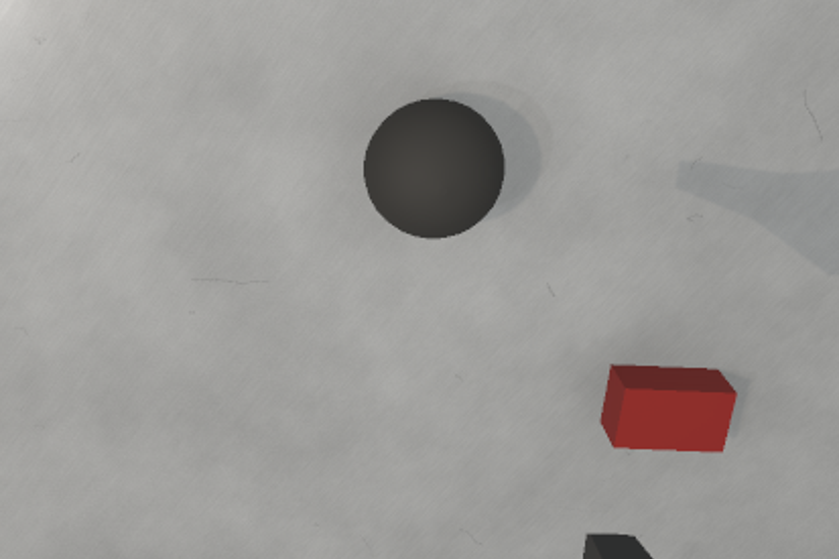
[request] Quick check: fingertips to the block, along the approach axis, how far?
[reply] 0.309 metres
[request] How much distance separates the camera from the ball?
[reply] 0.406 metres
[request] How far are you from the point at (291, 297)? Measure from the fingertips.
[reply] 0.348 metres
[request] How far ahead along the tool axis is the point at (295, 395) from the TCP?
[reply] 0.332 metres
